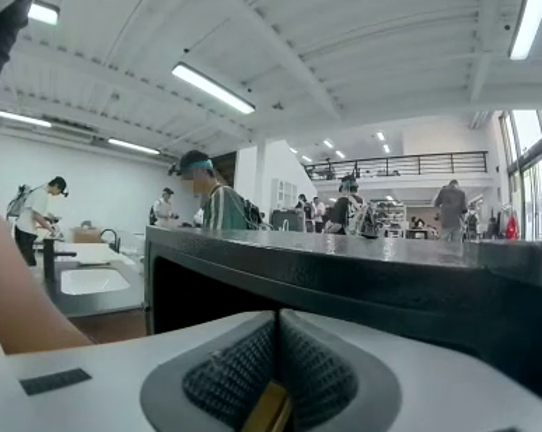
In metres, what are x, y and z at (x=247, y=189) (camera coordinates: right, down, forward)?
(-0.559, -0.621, 4.881)

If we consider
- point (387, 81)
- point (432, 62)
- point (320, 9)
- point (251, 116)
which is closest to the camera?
point (320, 9)

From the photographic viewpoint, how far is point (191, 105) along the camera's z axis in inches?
128.47

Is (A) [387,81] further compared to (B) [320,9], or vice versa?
(A) [387,81]

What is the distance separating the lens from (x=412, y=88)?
2497mm

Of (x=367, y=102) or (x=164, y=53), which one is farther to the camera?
(x=367, y=102)

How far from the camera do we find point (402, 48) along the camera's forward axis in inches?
71.71

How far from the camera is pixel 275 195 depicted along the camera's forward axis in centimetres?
471.9

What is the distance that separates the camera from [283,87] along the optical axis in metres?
2.859

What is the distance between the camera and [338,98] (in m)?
3.016

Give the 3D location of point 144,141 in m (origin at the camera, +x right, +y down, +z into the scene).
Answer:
(-3.187, -1.831, 4.679)

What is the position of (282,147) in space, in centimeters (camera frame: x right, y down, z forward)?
(26.1, -161.5, 478.5)

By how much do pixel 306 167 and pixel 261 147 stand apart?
1480mm

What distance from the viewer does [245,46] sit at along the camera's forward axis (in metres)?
2.096

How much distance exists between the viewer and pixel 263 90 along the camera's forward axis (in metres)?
2.930

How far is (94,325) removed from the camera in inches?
21.71

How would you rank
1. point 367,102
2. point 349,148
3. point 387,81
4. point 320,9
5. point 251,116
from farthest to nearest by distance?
point 349,148, point 251,116, point 367,102, point 387,81, point 320,9

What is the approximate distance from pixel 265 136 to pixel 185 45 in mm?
2466

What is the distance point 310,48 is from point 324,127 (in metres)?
1.652

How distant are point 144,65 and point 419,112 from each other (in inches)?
164.43

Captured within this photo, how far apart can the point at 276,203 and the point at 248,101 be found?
2293 mm

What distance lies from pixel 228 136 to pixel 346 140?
2773 mm

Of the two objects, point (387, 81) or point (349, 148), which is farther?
point (349, 148)
